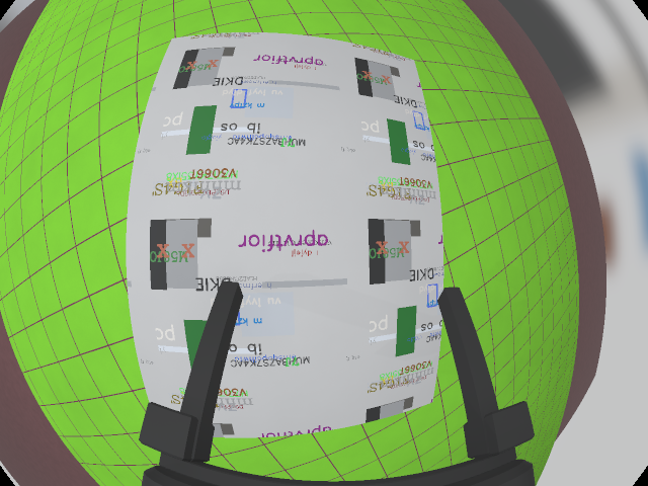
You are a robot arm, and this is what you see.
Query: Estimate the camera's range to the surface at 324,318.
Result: 13.9 cm
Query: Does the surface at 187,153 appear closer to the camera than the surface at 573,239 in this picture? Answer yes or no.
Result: yes
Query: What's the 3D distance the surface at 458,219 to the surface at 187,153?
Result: 19.2 cm
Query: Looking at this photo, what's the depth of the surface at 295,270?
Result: 13.7 cm
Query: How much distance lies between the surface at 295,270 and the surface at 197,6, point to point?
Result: 24.9 cm
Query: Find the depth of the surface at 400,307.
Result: 15.1 cm
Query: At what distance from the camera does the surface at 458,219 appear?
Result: 16.7 cm
